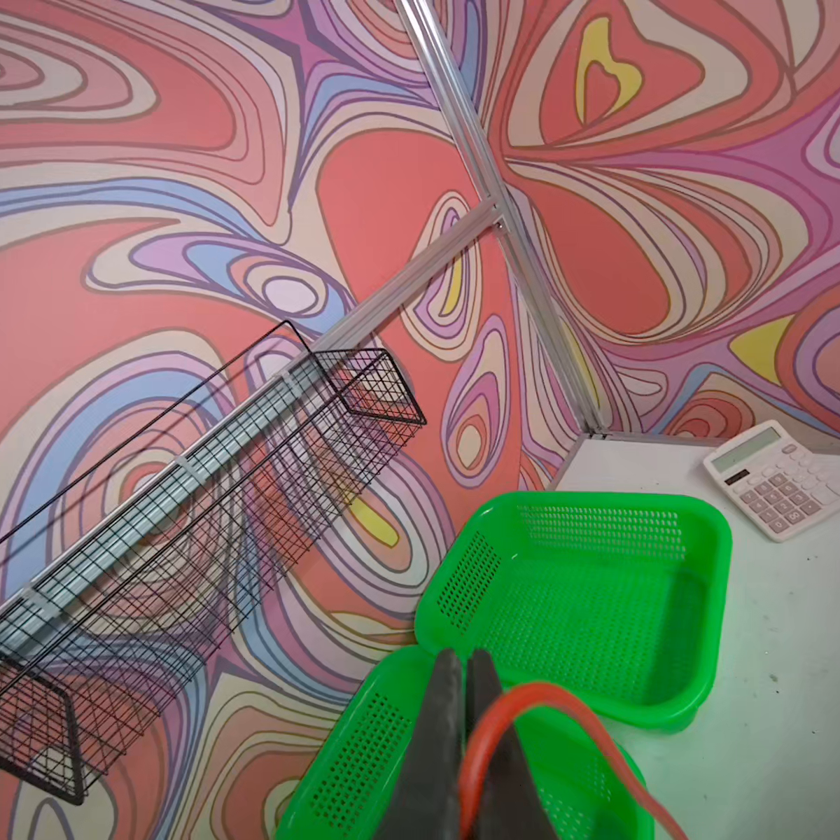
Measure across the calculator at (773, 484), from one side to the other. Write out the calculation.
Actual span ≈ 12.1 cm
Edges: (745, 513), (808, 450)
Span in pixels = sqrt((808 - 745)^2 + (513 - 450)^2) = 89 px
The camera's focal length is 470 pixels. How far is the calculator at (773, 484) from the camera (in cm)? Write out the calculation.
Depth = focal length * actual span / span in pixels = 470 * 12.1 / 89 = 63.9 cm
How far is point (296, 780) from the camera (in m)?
0.586
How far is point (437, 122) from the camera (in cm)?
71.3
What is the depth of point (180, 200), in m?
0.505
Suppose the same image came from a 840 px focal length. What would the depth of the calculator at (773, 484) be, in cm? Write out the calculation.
Depth = focal length * actual span / span in pixels = 840 * 12.1 / 89 = 114.2 cm
